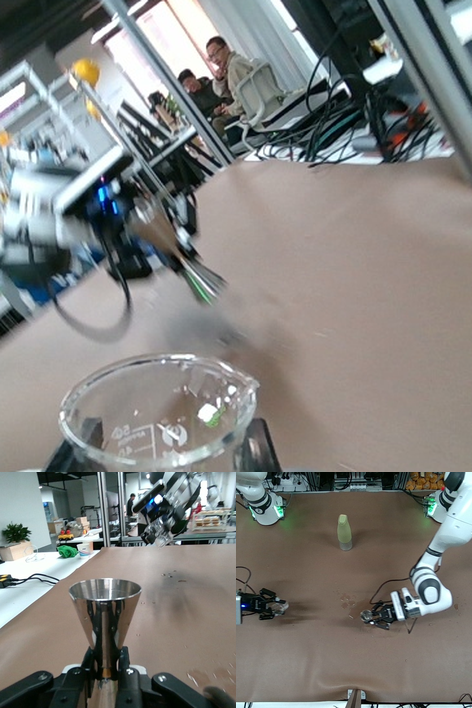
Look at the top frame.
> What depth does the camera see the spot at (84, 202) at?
51.4 cm
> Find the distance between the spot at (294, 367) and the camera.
49.1 cm
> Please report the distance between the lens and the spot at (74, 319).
119.4 cm
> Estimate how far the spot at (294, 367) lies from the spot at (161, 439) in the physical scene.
35.1 cm
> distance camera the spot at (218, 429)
15.4 cm
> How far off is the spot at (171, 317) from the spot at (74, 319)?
48.8 cm
